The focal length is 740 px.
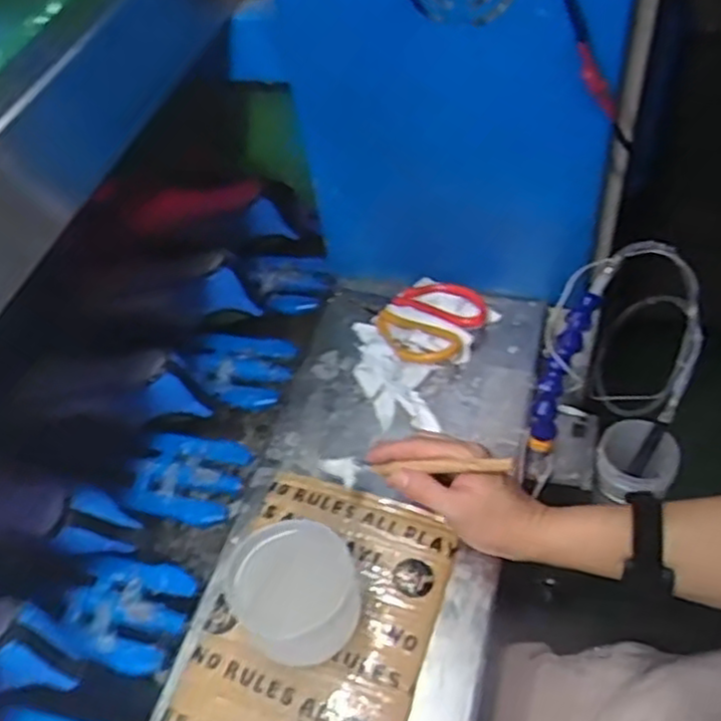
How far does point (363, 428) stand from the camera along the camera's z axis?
718 mm

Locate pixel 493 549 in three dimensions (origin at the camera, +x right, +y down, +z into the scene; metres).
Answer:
(0.105, 0.150, 0.584)

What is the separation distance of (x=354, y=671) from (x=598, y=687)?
0.807 feet

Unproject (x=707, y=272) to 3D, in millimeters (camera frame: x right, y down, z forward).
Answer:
(484, -123, 1029)

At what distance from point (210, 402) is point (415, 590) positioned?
315 mm

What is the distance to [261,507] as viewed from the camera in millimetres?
672

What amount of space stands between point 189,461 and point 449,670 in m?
0.344

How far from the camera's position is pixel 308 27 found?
657 millimetres

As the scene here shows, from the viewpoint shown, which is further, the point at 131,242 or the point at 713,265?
the point at 713,265

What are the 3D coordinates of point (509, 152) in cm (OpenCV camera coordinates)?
(16.1, -22.5, 79.9)

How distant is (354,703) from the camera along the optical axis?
1.801ft

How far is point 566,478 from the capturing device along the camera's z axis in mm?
729

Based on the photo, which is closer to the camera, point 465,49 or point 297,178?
point 465,49

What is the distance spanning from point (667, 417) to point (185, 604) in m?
0.491

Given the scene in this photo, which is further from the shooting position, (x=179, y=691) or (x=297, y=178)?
(x=297, y=178)

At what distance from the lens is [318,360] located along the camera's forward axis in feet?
2.597

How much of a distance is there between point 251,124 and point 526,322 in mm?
363

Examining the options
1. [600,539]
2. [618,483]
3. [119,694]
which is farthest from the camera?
[618,483]

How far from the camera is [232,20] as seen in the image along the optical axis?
2.090ft

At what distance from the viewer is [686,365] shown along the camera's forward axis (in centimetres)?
73.3

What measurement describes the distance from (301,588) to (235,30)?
1.554ft

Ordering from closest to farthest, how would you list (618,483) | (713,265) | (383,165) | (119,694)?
(119,694)
(618,483)
(383,165)
(713,265)

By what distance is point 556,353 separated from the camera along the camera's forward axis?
651 mm
